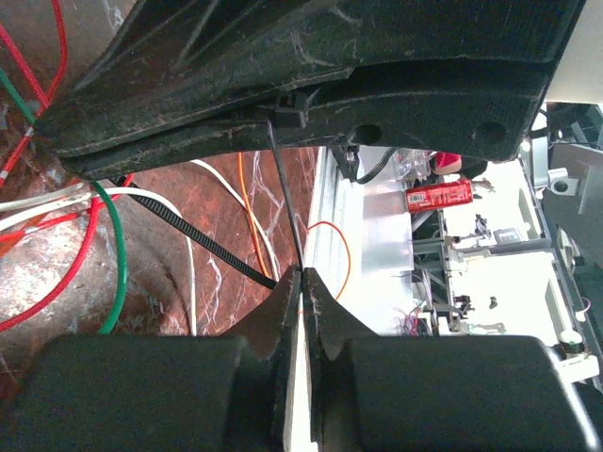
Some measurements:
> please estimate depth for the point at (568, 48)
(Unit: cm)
about 8.6 cm
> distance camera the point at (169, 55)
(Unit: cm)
about 9.1 cm
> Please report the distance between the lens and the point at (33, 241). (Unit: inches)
about 3.9 in
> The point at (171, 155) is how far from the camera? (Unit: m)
about 0.092 m
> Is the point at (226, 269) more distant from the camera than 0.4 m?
nope
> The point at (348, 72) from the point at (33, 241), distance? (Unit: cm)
about 9.4 cm
